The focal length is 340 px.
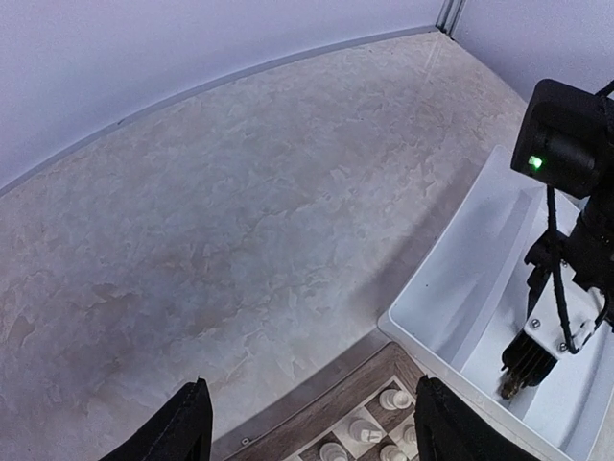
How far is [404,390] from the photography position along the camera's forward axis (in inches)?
9.19

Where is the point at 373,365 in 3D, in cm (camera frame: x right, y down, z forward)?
(5.0, 10.2, 24.2)

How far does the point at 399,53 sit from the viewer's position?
488 mm

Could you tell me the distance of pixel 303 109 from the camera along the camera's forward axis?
40.0 centimetres

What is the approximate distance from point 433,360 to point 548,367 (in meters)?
0.090

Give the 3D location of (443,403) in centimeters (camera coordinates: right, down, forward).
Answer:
(3.5, 4.4, 7.4)

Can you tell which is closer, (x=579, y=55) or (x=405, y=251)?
(x=405, y=251)

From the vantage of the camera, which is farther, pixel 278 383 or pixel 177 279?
pixel 177 279

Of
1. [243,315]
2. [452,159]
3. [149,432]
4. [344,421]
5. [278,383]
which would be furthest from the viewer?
[452,159]

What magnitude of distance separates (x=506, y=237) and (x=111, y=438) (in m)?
0.437

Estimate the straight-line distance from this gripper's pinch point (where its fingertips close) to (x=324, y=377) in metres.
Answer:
0.180

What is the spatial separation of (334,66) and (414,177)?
21.3 cm

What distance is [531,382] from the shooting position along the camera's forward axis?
18.0cm

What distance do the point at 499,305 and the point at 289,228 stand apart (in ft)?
0.733

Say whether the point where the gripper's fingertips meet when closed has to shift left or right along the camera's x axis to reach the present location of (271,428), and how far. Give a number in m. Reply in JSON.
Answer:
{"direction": "left", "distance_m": 0.030}

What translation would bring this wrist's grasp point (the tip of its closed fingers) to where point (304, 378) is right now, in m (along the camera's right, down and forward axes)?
(-0.004, 0.069, 0.164)

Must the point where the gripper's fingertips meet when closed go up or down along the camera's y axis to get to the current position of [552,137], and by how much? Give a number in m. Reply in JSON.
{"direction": "up", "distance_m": 0.108}

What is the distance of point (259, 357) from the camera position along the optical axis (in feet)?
0.864

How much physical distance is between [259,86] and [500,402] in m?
0.453

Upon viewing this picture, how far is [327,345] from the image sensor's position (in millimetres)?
273

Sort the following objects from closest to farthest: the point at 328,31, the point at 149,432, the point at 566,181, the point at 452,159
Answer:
the point at 149,432 → the point at 566,181 → the point at 452,159 → the point at 328,31

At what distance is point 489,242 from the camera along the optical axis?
1.081ft

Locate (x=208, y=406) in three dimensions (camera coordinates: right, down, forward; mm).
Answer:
(-31, 55, 93)

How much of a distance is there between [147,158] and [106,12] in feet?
0.588

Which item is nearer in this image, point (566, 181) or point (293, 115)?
point (566, 181)

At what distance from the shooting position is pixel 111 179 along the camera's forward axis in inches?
13.11

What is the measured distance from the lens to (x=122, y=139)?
14.18 inches
